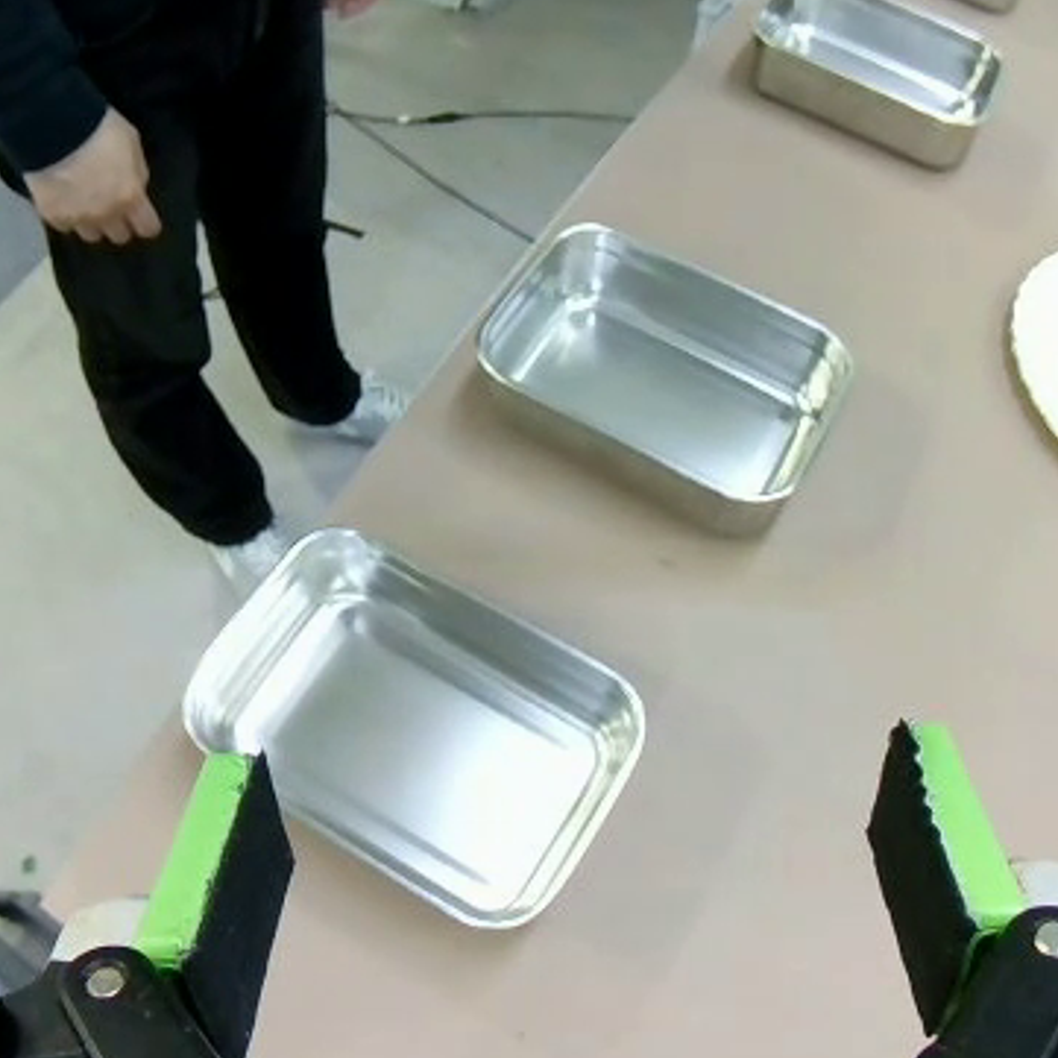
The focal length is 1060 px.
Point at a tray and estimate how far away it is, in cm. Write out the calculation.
Position in the image: (446, 740)
Edges: (339, 843), (485, 605)
Size in pixels = √((485 − 339)² + (843 − 605)²) = 279 px
Real size ≈ 13.0 cm
Depth = focal length × real size / size in pixels = 1060 × 13.0 / 279 = 49.4 cm
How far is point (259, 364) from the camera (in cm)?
145.3
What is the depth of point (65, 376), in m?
1.72
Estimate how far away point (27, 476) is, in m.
1.62
